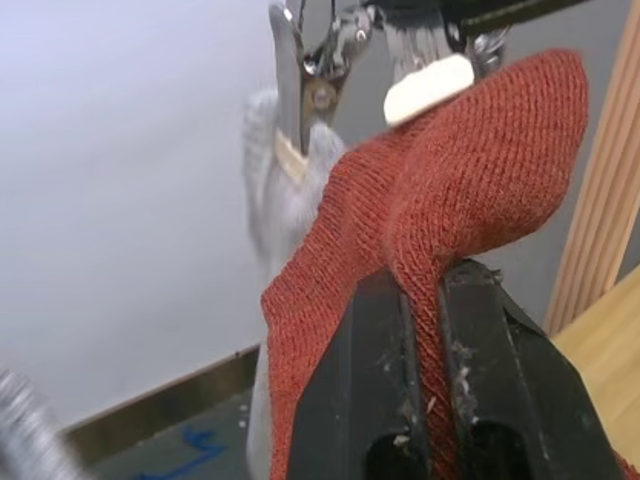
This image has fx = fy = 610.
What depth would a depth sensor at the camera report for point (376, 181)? 11.7 cm
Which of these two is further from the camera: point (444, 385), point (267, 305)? Point (267, 305)
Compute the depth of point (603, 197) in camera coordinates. 41.6 cm
